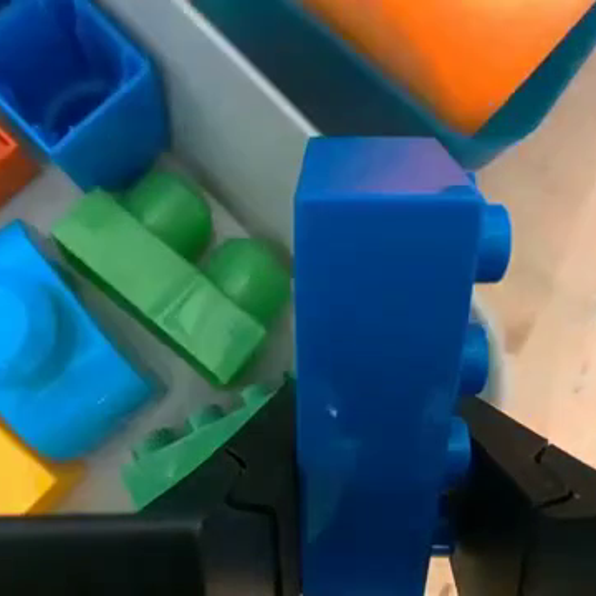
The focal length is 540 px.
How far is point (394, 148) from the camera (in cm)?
7.6
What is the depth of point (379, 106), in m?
0.133
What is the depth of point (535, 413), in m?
0.190
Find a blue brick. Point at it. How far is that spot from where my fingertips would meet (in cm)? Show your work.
Where the fingertips would meet: pixel (356, 397), depth ≈ 11.0 cm
Blue brick: pixel (378, 331), depth ≈ 6.2 cm
Ahead = object depth - fingertip depth = 6.2 - 11.0 = -4.8 cm
Right of the fingertips ≈ -0.2 cm
Down from the fingertips ≈ -1.6 cm
Straight-line distance = sqrt(ahead^2 + right^2 + down^2) = sqrt((-4.8)^2 + (-0.2)^2 + (-1.6)^2) = 5.1 cm
